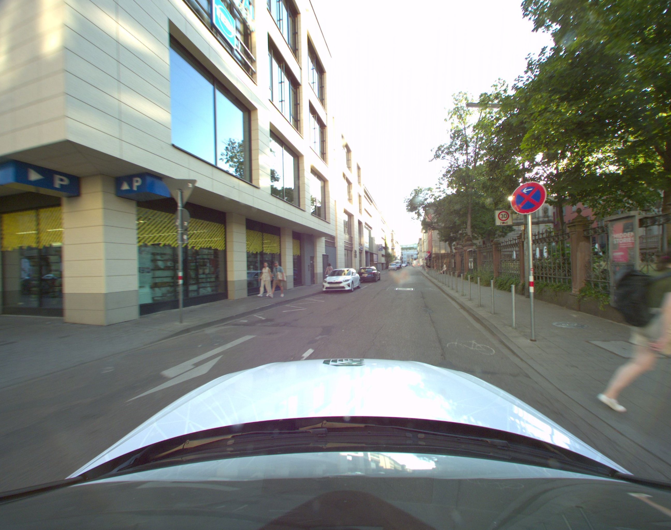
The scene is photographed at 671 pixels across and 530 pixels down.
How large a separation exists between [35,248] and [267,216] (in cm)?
764

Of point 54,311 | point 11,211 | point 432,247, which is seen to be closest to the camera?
point 54,311

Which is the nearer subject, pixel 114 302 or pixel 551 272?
pixel 114 302

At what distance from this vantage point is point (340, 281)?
1470cm

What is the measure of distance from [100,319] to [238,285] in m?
5.05

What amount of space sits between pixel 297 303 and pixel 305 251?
8379 millimetres

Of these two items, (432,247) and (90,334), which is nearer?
(90,334)

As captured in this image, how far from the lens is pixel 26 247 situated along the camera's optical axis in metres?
8.00

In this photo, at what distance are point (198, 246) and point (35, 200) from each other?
14.6ft

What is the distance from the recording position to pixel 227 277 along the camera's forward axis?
36.2 feet

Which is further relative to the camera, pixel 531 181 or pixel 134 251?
pixel 134 251

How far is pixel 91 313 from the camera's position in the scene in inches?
258

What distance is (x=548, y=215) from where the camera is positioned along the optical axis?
145 feet

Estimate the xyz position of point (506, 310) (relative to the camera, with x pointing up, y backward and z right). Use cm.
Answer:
(-133, -718, 476)

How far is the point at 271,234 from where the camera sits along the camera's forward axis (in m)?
14.8

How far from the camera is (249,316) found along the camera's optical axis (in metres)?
8.01

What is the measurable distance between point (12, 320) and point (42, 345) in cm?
428

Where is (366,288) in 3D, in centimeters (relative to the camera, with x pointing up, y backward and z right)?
(-163, -1660, 174)

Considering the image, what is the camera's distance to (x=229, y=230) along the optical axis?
1115 centimetres

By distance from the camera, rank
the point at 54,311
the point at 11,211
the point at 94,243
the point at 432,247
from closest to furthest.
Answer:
the point at 94,243
the point at 54,311
the point at 11,211
the point at 432,247

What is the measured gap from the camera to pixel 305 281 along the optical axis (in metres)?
18.6

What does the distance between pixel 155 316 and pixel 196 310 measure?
3.90ft

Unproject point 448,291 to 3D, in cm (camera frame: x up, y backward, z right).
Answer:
(-142, -1282, 555)
